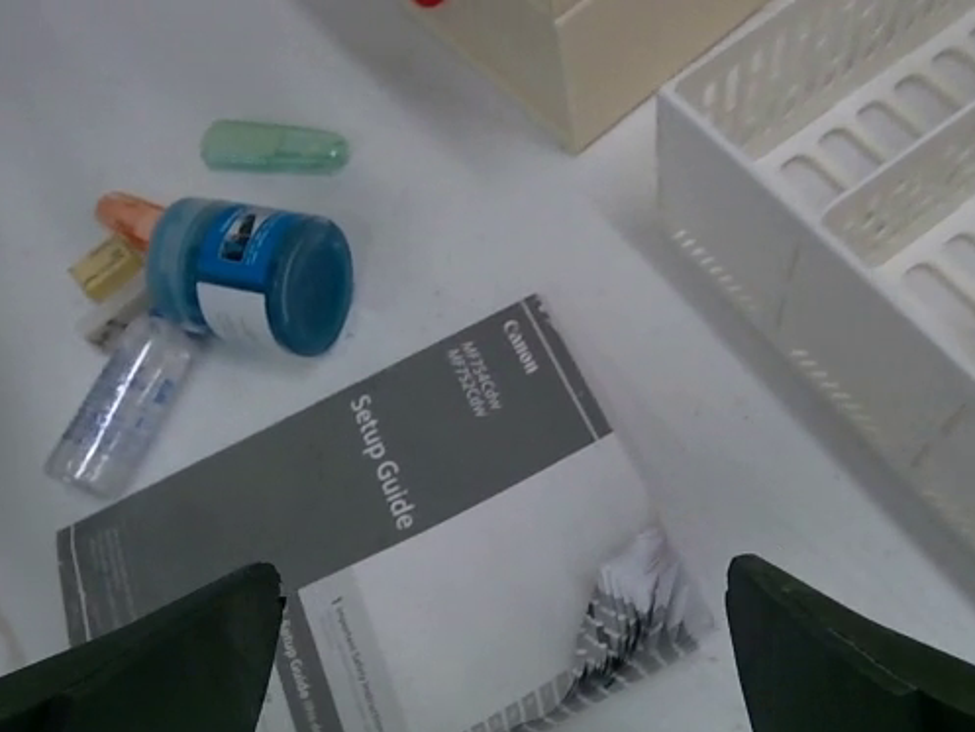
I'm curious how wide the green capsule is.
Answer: 27 mm
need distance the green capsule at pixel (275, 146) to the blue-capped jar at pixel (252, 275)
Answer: 129 mm
